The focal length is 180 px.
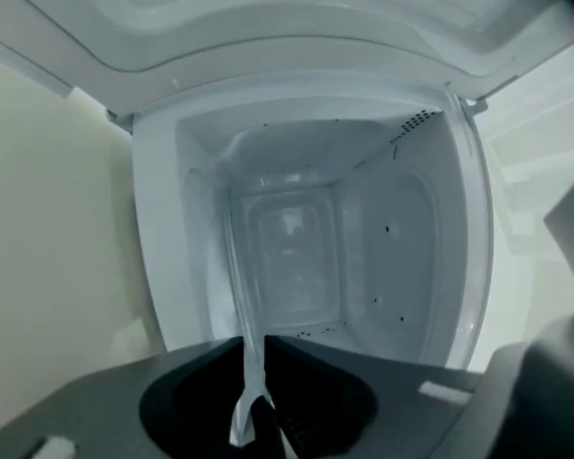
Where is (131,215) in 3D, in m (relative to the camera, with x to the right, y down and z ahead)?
(-0.100, -0.012, 0.092)

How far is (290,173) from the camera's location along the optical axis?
0.289 metres

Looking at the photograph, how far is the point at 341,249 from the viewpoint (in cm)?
33.8

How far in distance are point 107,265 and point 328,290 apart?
356 millimetres

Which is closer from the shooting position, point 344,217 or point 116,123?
point 116,123

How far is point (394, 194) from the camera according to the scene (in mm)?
186

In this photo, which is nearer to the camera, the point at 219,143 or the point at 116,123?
the point at 116,123

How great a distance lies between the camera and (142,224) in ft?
0.257

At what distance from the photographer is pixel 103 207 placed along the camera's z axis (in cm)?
6.9

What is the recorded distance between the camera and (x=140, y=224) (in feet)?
0.256

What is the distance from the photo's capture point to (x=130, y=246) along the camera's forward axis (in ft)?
0.285

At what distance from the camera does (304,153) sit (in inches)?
8.51

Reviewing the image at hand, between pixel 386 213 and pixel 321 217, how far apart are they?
14.8cm

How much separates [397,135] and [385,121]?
1.24 inches

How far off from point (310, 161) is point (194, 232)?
0.198 metres

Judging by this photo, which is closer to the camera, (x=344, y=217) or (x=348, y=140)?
(x=348, y=140)

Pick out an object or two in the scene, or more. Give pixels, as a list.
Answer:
- plate (239, 284)

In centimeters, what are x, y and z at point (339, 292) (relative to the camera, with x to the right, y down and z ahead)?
(10.8, 12.6, 34.8)
